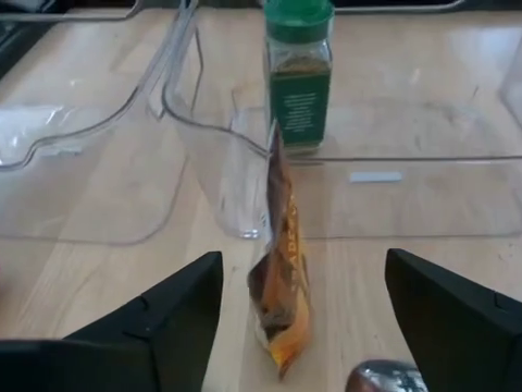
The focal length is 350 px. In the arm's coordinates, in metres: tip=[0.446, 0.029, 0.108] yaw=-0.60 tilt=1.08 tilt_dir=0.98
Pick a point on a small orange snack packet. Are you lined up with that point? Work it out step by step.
Small orange snack packet: pixel (277, 285)
Spot straight below the gripper: (298, 299)
Error right in the picture ≈ -0.007 m
Error up in the picture ≈ -0.005 m (measured in the arm's xy plane; from this camera angle, the point appears above the landing spot)
Picture right, in the arm's axes = (cos(yaw), sin(yaw)) = (cos(-0.60), sin(-0.60)) = (0.825, -0.565)
Picture up, in the arm's axes = (-sin(yaw), cos(yaw)) = (0.565, 0.825)
Move = error right × picture right + error up × picture up = -0.007 × (0.825, -0.565) + (-0.005) × (0.565, 0.825) = (-0.009, 0.000) m
Target = tip + move = (0.446, 0.029) + (-0.009, 0.000) = (0.437, 0.029) m
Distance to move = √((-0.009)² + 0.000²) = 0.009 m
Lined up (within 0.02 m)? 0.009 < 0.02, so yes
